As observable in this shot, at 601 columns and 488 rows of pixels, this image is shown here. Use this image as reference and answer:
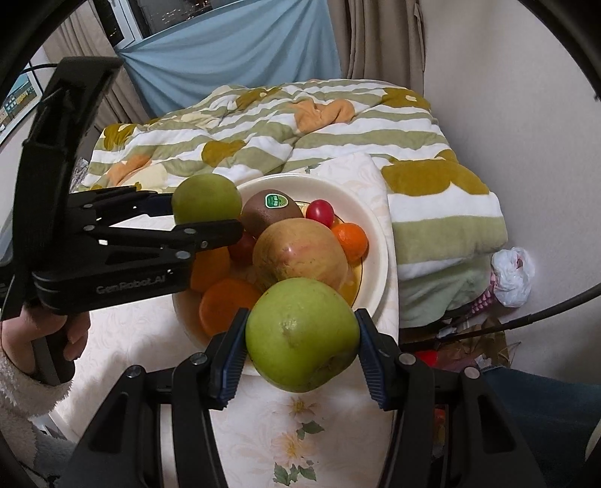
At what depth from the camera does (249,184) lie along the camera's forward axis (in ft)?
0.804

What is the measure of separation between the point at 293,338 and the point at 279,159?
58.5 centimetres

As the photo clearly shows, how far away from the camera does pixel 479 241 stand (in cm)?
32.2

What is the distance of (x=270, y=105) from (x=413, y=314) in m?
0.893

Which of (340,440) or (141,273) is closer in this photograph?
(141,273)

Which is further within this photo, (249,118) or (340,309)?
(249,118)

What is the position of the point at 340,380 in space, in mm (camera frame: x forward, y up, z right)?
(165, -99, 32)

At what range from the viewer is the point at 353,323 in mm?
97

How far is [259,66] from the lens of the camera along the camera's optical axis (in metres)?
1.002

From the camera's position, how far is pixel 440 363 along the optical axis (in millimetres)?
543

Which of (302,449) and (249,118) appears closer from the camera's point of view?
(302,449)

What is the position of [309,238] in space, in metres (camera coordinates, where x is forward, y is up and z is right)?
(0.148, 0.012, 0.005)

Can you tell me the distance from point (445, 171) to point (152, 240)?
1.521 ft

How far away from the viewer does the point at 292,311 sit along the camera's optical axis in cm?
9.1

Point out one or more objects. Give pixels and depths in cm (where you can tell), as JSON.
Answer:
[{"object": "black cable", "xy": [526, 319]}, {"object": "pale floral cloth", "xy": [331, 424], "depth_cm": 14.8}, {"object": "wall", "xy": [506, 94]}, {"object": "mandarin", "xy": [351, 240], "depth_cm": 18.6}, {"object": "kiwi", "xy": [269, 211], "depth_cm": 20.4}, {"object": "white plastic bag", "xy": [515, 273]}]

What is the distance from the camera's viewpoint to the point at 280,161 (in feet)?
1.923

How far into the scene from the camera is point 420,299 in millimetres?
458

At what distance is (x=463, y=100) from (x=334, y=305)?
0.946 meters
